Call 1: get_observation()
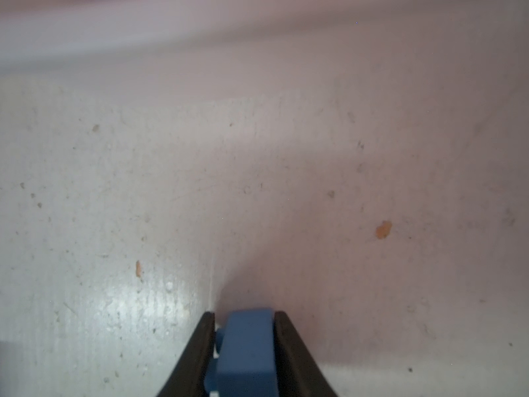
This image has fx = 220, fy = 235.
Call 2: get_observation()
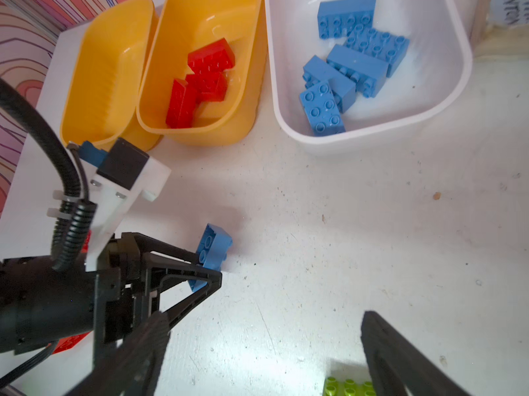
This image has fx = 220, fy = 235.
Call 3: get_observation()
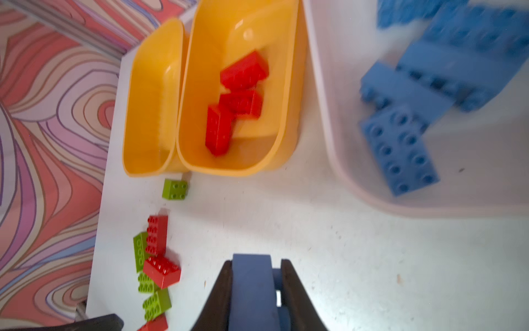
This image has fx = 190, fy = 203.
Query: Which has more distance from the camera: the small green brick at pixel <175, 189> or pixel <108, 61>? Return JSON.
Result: {"result": "pixel <108, 61>"}
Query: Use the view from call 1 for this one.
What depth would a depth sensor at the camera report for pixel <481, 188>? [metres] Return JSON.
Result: {"result_m": 0.103}
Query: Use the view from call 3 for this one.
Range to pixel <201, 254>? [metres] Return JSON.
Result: {"result_m": 0.295}
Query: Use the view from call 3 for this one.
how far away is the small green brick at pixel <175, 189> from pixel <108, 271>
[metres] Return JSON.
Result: {"result_m": 0.347}
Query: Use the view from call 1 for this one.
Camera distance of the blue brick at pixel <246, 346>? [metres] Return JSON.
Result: {"result_m": 0.079}
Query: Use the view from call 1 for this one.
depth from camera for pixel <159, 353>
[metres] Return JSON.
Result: {"result_m": 0.101}
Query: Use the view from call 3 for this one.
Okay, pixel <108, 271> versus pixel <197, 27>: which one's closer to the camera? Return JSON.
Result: {"result": "pixel <197, 27>"}
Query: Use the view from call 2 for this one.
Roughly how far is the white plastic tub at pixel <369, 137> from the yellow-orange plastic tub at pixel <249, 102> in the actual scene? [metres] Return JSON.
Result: {"result_m": 0.144}
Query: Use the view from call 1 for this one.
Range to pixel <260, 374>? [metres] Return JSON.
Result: {"result_m": 0.069}
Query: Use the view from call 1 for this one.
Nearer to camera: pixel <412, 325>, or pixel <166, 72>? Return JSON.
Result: {"result": "pixel <166, 72>"}
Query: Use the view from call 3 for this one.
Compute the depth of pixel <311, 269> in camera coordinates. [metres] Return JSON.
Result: {"result_m": 0.201}
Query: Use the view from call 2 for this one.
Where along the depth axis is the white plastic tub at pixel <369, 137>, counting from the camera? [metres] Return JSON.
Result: {"result_m": 0.201}
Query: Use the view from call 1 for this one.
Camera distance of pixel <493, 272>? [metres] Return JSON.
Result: {"result_m": 0.106}
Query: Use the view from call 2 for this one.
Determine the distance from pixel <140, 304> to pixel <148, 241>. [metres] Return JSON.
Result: {"result_m": 0.072}
